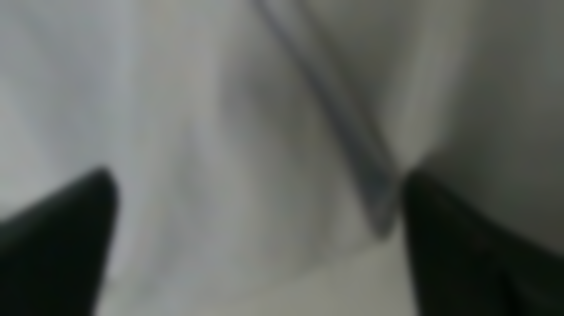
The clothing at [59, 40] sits 9.7 centimetres from the gripper's fingertips.
